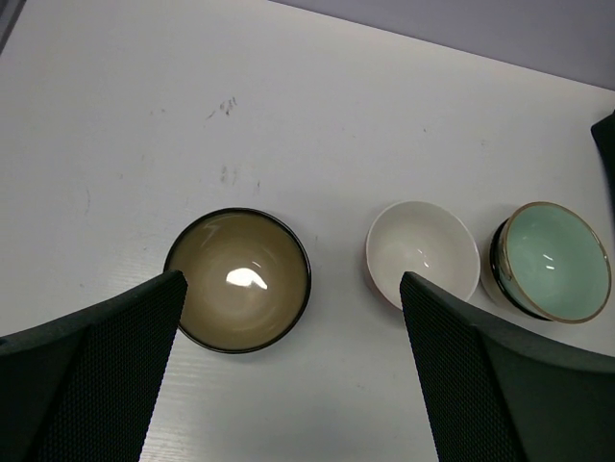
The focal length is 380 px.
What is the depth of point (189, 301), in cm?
33.2
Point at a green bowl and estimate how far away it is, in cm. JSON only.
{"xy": [553, 261], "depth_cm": 40.2}
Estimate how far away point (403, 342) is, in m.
0.392
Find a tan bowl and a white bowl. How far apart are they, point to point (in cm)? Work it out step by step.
Tan bowl: pixel (236, 279), depth ≈ 36.5 cm
White bowl: pixel (423, 252), depth ≈ 40.7 cm
Gap across the image ≈ 19.6 cm
Depth gap = 40.7 − 36.5 = 4.2 cm
Total distance = √(gap across the image² + depth gap²) = √(19.6² + 4.2²) = 20.0 cm
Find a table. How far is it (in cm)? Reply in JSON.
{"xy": [288, 107], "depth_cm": 45.0}
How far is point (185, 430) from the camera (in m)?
0.333
